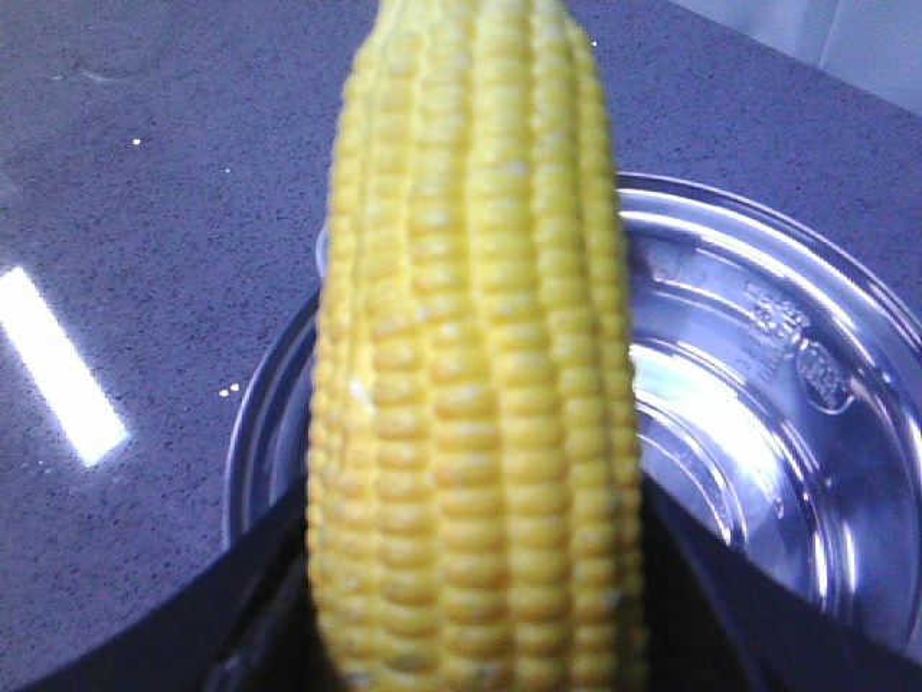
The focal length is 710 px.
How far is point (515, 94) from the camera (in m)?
0.085
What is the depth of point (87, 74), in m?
0.607
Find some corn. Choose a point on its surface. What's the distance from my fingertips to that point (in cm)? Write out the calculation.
Where the fingertips would meet: at (474, 523), depth ≈ 11.7 cm
Corn: at (476, 561), depth ≈ 7.3 cm
Forward = object depth - fingertip depth = 7.3 - 11.7 = -4.4 cm
Right of the fingertips ≈ -0.1 cm
Down from the fingertips ≈ -0.8 cm
Straight-line distance = √(forward² + right² + down²) = √((-4.4)² + (-0.1)² + (-0.8)²) = 4.5 cm
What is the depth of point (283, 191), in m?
0.504
